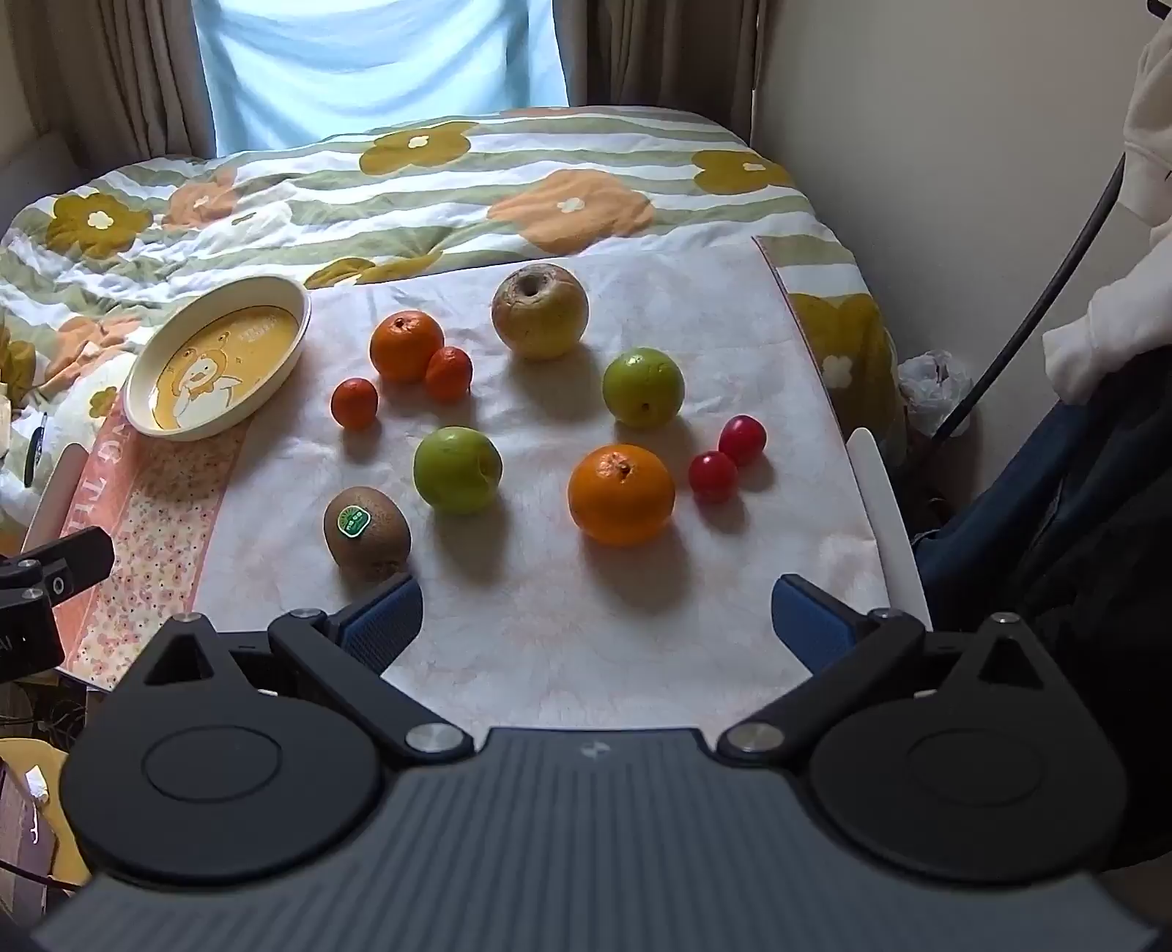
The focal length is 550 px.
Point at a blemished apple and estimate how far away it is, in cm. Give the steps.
Location: (540, 311)
Opposite edges: (495, 329), (586, 295)
Apparent size = sqrt((586 - 495)^2 + (329 - 295)^2) = 97 px
True size: about 7.1 cm
Distance = focal length * true size / apparent size = 550 * 7.1 / 97 = 40.3 cm
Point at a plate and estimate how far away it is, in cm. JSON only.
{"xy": [216, 359], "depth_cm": 41.5}
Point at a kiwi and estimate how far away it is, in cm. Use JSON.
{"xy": [366, 533], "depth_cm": 28.7}
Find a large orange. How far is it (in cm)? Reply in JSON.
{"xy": [406, 345], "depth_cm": 37.9}
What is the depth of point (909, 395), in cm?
79.3
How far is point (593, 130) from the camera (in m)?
1.111
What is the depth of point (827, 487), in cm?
34.1
